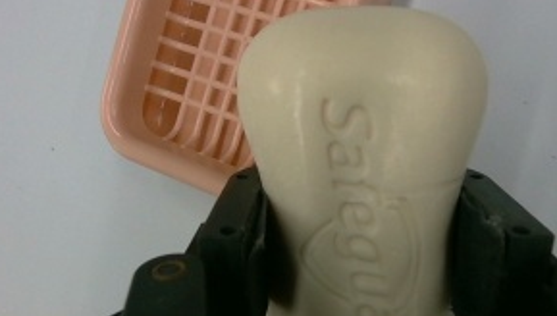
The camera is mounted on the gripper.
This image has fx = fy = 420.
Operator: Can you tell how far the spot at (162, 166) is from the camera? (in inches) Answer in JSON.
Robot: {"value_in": 6.1}
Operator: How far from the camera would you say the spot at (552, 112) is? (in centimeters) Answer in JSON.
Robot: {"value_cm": 13.6}
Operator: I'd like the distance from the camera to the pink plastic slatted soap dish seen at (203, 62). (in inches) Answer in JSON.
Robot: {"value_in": 6.6}
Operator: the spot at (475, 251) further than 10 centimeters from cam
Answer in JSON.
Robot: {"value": false}
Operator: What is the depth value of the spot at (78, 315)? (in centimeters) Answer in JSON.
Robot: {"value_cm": 20.9}
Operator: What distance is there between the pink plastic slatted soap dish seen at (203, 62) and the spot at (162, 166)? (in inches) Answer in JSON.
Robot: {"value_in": 1.7}
